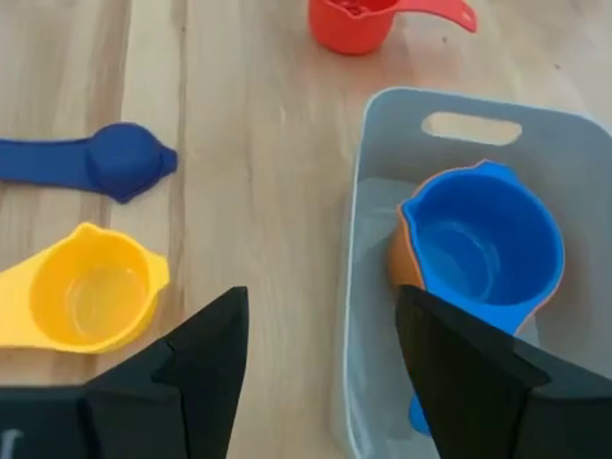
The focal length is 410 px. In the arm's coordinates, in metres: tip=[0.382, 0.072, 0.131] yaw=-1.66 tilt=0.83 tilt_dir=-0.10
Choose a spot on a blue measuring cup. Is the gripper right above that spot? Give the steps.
Blue measuring cup: at (476, 247)
Spot straight below the gripper: (297, 375)
Offset right in the image ≈ 0.107 m
Offset up in the image ≈ 0.071 m
Image right, in the arm's axes = (cos(yaw), sin(yaw)) = (cos(-1.66), sin(-1.66)) = (-0.089, -0.996)
Image up, in the arm's axes = (-sin(yaw), cos(yaw)) = (0.996, -0.089)
Move = offset right × image right + offset up × image up = 0.107 × (-0.089, -0.996) + 0.071 × (0.996, -0.089) = (0.061, -0.113) m
New position = tip + move = (0.382, 0.072) + (0.061, -0.113) = (0.443, -0.041) m
Distance to move = √(0.061² + (-0.113)²) = 0.128 m
Lined up (within 0.02 m)? 0.128 ≥ 0.02, so no
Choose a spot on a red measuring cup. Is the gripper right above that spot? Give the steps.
Red measuring cup: at (351, 23)
Spot straight below the gripper: (297, 375)
Offset right in the image ≈ 0.041 m
Offset up in the image ≈ 0.244 m
Image right, in the arm's axes = (cos(yaw), sin(yaw)) = (cos(-1.66), sin(-1.66)) = (-0.089, -0.996)
Image up, in the arm's axes = (-sin(yaw), cos(yaw)) = (0.996, -0.089)
Move = offset right × image right + offset up × image up = 0.041 × (-0.089, -0.996) + 0.244 × (0.996, -0.089) = (0.239, -0.063) m
New position = tip + move = (0.382, 0.072) + (0.239, -0.063) = (0.621, 0.009) m
Distance to move = √(0.239² + (-0.063)²) = 0.247 m
Lined up (within 0.02 m)? 0.247 ≥ 0.02, so no
